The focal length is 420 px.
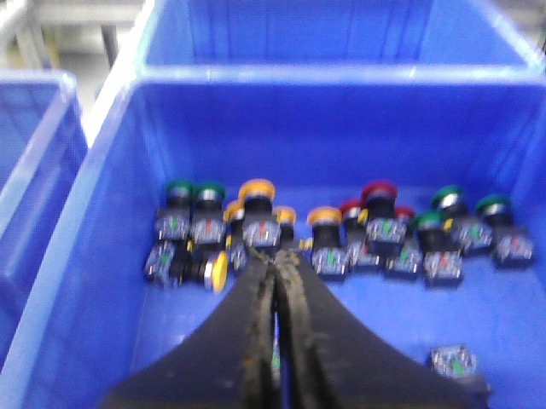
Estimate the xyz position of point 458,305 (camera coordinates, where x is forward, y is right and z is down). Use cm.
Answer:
(41.3, 18.0, 11.5)

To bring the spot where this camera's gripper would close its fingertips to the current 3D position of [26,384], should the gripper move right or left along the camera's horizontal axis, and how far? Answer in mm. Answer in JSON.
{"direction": "left", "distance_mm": 122}

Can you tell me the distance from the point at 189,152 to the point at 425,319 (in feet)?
0.959

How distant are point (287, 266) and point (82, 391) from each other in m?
0.237

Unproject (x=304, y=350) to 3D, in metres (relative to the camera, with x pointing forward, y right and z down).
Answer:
(0.070, 0.005, 0.027)

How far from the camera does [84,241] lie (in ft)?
0.916

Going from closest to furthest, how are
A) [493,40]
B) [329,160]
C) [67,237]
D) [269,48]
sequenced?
1. [67,237]
2. [329,160]
3. [493,40]
4. [269,48]

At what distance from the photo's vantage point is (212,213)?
1.471 ft

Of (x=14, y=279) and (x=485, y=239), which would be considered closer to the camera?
(x=14, y=279)

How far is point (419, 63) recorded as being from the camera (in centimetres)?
71.5

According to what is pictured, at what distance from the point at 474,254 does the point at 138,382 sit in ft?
1.475

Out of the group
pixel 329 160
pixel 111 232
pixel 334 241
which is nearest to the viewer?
pixel 111 232

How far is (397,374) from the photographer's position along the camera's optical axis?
0.192 feet

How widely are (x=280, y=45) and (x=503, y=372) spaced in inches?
21.51

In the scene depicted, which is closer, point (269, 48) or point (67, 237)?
point (67, 237)

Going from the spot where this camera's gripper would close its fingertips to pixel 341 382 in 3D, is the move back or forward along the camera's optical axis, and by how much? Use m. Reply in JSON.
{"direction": "back", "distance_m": 0.060}

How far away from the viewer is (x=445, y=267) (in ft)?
1.355

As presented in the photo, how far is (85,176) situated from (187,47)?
40.1 cm

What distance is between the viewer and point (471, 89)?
413mm

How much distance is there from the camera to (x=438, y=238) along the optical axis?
1.431 ft

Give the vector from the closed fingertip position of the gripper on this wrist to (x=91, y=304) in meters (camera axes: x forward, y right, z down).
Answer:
(0.172, -0.123, 0.047)

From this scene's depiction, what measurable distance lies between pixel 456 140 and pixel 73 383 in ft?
1.360

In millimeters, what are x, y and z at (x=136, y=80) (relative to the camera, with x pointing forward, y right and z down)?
(393, -127, -99)

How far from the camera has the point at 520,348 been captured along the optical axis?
384mm

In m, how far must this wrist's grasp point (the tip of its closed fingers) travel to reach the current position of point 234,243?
0.312

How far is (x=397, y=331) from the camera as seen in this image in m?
0.395

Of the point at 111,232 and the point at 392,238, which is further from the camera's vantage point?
the point at 392,238
